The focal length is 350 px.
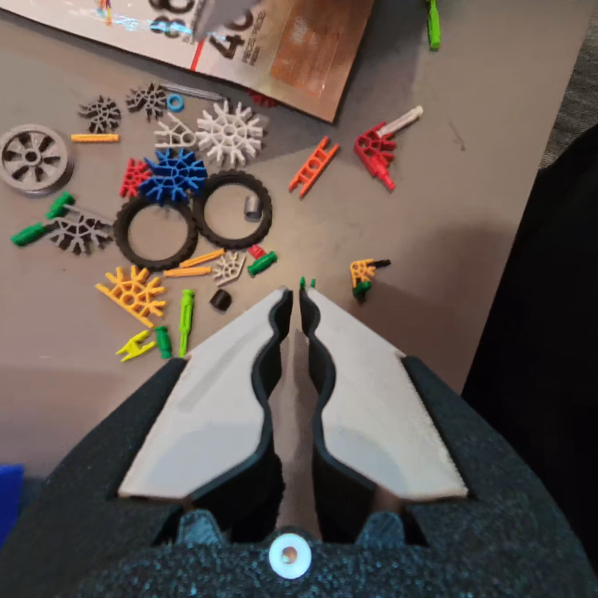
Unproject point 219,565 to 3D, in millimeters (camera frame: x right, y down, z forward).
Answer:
(-11, 38, 47)

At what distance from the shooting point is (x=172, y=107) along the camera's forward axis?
0.711ft

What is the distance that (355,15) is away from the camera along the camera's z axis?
0.738 ft

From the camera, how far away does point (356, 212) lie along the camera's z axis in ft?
0.706

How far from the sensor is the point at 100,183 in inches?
8.17

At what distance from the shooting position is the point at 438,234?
0.709ft

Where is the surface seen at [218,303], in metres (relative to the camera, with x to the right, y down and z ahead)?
(-0.043, 0.004, 0.190)

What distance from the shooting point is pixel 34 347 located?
0.613 ft

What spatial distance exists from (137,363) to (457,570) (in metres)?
0.180

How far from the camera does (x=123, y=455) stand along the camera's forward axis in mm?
67

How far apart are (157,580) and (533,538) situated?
5.8 cm

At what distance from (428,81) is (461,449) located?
0.783 ft

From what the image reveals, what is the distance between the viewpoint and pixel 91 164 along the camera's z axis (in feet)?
0.687

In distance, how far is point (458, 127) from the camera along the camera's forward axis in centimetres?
23.1

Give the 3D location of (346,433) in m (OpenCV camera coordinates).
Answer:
(0.010, 0.029, 0.072)
